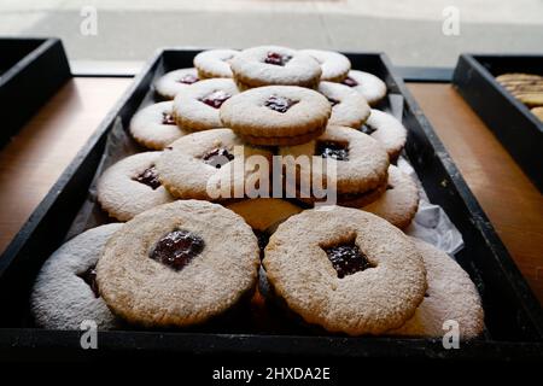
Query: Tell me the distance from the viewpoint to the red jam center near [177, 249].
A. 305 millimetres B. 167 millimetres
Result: A.
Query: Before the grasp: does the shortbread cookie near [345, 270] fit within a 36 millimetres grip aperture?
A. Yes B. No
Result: B.
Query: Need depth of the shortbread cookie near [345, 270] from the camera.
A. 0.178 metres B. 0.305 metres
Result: B.
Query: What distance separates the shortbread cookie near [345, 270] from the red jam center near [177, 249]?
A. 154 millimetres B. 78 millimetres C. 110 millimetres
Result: B.
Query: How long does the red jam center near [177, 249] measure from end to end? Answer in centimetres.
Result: 2.5 centimetres.
